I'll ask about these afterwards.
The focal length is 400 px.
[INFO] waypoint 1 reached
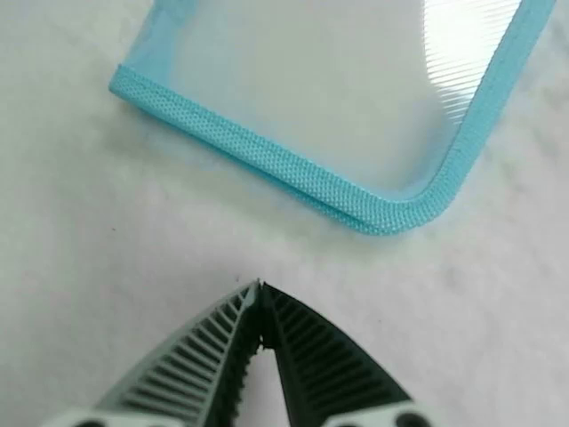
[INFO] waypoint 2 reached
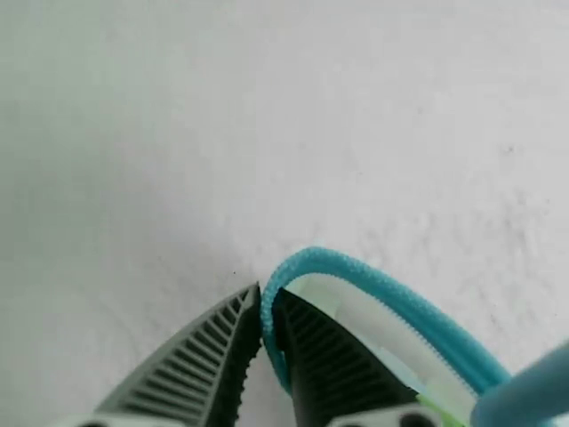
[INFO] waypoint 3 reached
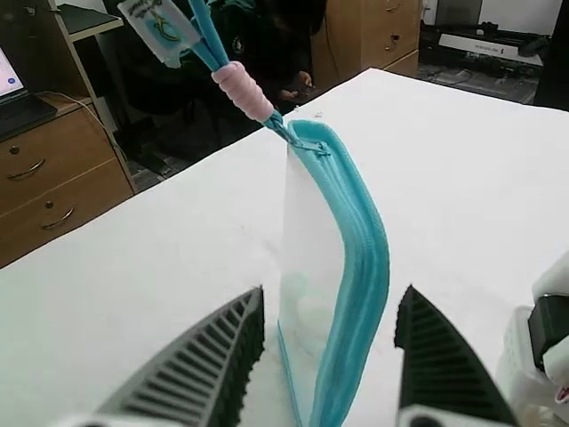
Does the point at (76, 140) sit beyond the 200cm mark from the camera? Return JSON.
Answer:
{"answer": false}
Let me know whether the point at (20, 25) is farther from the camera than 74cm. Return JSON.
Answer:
{"answer": true}
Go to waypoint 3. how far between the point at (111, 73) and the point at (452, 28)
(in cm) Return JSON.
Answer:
{"answer_cm": 161.0}
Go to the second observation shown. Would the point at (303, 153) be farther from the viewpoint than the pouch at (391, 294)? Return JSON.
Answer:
{"answer": true}
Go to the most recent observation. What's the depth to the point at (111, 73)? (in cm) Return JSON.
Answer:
{"answer_cm": 195.0}
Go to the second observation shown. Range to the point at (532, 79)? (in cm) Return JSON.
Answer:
{"answer_cm": 34.6}
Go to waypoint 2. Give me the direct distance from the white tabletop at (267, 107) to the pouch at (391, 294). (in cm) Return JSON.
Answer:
{"answer_cm": 17.7}
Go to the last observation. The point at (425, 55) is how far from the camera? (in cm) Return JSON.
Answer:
{"answer_cm": 193.2}
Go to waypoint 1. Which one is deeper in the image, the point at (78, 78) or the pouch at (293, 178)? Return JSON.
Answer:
{"answer": "point at (78, 78)"}
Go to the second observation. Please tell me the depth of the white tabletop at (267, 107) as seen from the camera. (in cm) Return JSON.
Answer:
{"answer_cm": 33.2}
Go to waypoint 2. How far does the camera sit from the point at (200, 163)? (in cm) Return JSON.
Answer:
{"answer_cm": 32.1}
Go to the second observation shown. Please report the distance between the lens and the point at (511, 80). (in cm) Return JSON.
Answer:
{"answer_cm": 34.5}
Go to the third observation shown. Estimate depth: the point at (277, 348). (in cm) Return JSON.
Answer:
{"answer_cm": 36.2}
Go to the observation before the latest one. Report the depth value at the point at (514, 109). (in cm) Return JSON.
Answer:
{"answer_cm": 34.0}
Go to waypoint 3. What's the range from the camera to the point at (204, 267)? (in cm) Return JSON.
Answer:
{"answer_cm": 45.3}
